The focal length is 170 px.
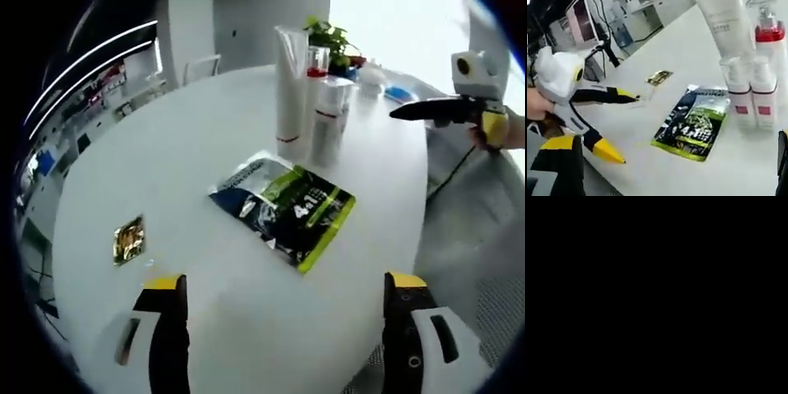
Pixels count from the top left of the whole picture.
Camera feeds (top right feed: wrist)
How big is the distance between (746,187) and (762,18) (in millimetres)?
204

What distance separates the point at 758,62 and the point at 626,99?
0.896ft

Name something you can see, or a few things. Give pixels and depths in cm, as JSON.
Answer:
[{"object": "pump bottle", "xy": [769, 47], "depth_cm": 15.9}]

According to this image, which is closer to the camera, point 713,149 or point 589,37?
point 713,149

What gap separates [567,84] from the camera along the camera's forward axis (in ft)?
0.75

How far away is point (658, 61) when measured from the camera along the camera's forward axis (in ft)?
1.93

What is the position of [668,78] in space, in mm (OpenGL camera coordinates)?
(31, 53, -464)

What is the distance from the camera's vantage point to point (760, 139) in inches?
8.07

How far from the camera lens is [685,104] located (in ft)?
1.14

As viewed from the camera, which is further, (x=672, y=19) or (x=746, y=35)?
(x=672, y=19)

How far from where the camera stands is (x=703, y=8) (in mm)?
189

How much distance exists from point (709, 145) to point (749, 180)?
3.37 inches

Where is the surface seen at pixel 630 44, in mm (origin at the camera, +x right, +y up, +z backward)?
(-653, 1241, -3873)

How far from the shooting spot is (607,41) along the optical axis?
0.80 meters

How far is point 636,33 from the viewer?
3.69 metres

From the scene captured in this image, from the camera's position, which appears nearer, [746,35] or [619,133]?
[746,35]

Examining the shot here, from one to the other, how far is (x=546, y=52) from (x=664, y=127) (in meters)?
0.24

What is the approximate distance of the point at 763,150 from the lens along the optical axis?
191mm
